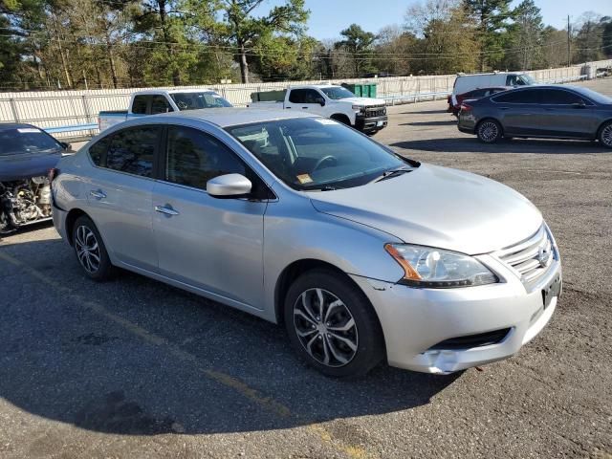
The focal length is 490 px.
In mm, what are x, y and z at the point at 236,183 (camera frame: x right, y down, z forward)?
(-463, -310, 3268)

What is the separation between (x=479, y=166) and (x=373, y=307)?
8.62 metres

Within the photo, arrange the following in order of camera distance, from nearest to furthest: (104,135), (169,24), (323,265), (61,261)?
(323,265) < (104,135) < (61,261) < (169,24)

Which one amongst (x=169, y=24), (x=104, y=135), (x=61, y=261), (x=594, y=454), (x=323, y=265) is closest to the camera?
(x=594, y=454)

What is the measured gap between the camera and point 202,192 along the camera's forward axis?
12.2ft

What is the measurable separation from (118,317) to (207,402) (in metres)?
1.60

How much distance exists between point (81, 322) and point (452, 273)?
316 centimetres

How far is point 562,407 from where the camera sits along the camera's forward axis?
9.12 feet

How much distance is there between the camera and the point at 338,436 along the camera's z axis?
105 inches

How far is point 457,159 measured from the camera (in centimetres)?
1168

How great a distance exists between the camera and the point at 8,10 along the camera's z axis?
1654 inches

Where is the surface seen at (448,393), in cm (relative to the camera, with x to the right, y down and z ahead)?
(87, 100, 299)

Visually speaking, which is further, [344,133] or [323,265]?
[344,133]

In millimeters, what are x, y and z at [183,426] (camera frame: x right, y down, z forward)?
(-710, 1135, 2824)

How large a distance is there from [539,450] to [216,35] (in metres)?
49.4

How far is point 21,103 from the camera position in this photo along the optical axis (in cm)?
2369

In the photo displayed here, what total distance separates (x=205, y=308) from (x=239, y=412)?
1.55 m

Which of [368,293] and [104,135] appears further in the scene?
[104,135]

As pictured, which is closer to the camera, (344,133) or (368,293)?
(368,293)

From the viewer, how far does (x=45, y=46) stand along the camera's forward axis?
1698 inches

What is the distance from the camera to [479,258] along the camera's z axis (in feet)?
8.88

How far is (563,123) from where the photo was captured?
488 inches

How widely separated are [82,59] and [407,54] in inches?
2047
